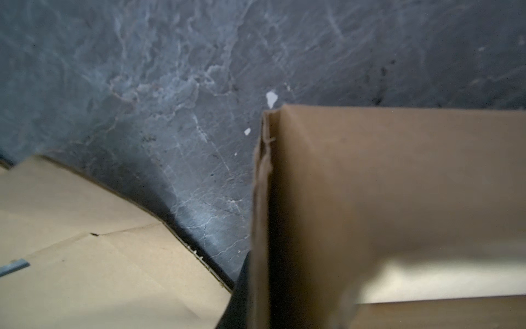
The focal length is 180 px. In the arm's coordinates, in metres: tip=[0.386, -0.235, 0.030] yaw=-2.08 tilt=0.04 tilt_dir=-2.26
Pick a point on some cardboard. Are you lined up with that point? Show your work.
Cardboard: pixel (112, 273)
Where the gripper would land: (259, 231)
Gap right in the picture ~ -0.092 m
Gap up in the picture ~ -0.026 m
Picture right, in the arm's axes = (cos(yaw), sin(yaw)) = (cos(-2.08), sin(-2.08)) = (-0.487, -0.873)
Picture up, in the arm's axes = (-sin(yaw), cos(yaw)) = (0.873, -0.487)
Move = gap right * picture right + gap up * picture up = -0.092 * (-0.487, -0.873) + (-0.026) * (0.873, -0.487) = (0.022, 0.093) m
New position = tip + move = (0.386, -0.235) + (0.022, 0.093) = (0.408, -0.142) m
Length of the move = sqrt(0.022**2 + 0.093**2) = 0.096 m
Lined up (within 0.02 m)? 0.096 >= 0.02, so no
